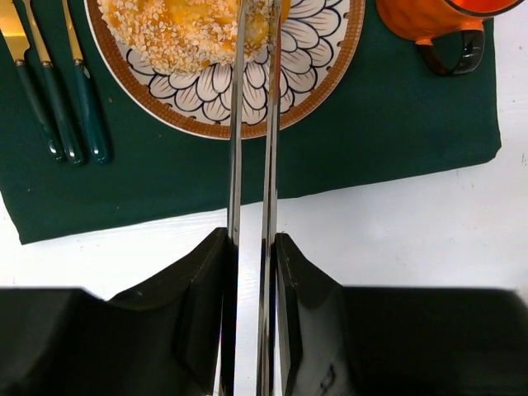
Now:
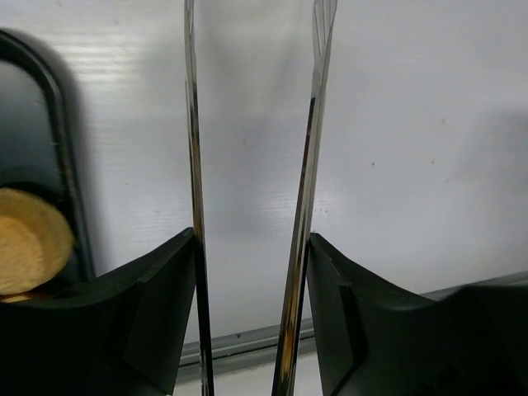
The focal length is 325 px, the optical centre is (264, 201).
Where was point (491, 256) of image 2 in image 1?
out of view
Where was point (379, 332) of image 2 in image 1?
on the gripper
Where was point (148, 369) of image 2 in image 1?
on the gripper
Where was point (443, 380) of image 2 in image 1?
on the gripper
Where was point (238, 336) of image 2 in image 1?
out of view
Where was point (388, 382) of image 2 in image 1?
on the gripper
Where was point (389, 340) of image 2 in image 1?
on the gripper
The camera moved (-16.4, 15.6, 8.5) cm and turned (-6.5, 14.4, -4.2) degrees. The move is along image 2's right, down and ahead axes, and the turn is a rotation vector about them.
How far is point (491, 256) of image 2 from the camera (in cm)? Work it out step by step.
In image 1: out of view, so can't triangulate
Depth by eye ≈ 38.2 cm
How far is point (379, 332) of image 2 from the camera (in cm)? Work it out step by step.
In image 1: it moves with the camera, so can't triangulate
Depth by eye ≈ 5.3 cm
